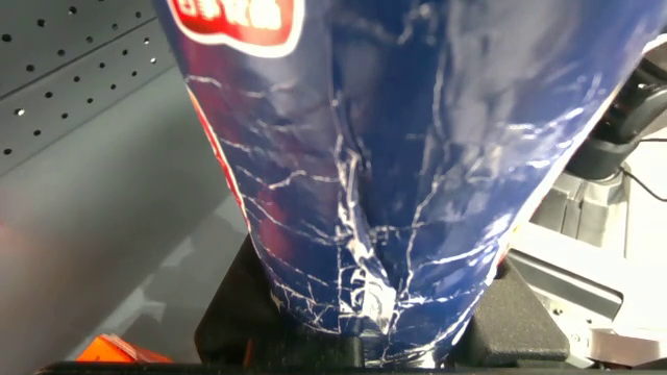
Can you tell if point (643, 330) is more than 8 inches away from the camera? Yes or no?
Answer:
yes
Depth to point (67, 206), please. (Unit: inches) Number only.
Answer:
10.1
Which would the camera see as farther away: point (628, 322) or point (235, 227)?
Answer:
point (628, 322)
